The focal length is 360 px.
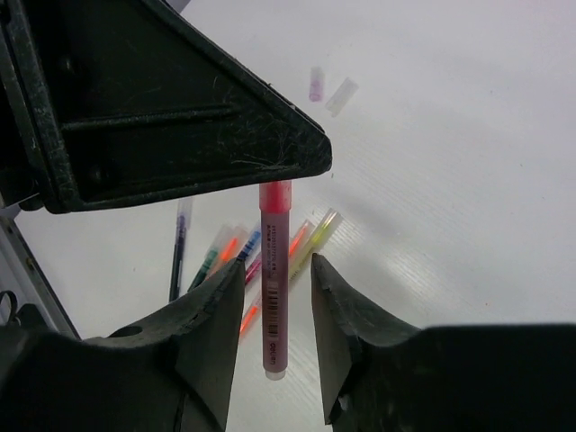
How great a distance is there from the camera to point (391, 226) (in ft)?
1.076

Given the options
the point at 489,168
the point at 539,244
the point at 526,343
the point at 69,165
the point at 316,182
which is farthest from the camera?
the point at 316,182

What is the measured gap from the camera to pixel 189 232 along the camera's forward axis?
41.3 centimetres

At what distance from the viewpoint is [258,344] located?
0.342 meters

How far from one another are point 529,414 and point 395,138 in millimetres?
348

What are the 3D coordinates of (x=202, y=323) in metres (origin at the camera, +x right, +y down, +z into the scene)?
(-0.020, 0.025, 0.084)

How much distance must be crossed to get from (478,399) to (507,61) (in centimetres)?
39.2

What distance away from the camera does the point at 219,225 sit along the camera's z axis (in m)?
0.401

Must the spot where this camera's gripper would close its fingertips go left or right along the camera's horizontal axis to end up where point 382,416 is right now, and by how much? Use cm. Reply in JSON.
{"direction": "right", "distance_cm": 1.9}

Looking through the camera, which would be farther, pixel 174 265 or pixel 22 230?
pixel 22 230

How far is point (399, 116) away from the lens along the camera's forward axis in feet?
1.174

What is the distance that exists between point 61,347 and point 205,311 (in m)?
0.051

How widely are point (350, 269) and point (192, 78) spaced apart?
10.12 inches

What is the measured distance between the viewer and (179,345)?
67mm

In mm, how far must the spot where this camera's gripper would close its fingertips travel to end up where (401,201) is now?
215

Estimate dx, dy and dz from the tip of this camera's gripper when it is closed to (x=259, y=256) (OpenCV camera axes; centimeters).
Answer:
(-2.5, 1.9, 21.3)

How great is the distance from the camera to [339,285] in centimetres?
10.7

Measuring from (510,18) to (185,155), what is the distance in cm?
38.4

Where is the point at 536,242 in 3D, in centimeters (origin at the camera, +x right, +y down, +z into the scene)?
(19.7, 1.9, 28.0)

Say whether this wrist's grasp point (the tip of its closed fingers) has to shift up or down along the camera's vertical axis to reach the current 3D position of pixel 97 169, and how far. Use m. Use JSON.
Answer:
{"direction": "up", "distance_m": 0.034}

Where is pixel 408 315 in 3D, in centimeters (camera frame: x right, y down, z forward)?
(10.0, 8.2, 30.0)

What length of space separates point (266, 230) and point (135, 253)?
1.145ft

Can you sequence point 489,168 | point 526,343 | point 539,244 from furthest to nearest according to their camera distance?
point 489,168 > point 539,244 > point 526,343

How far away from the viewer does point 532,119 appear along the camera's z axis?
0.309 m

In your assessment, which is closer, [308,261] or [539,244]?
[539,244]

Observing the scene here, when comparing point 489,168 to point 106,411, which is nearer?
point 106,411

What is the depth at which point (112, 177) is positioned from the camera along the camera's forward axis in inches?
4.25
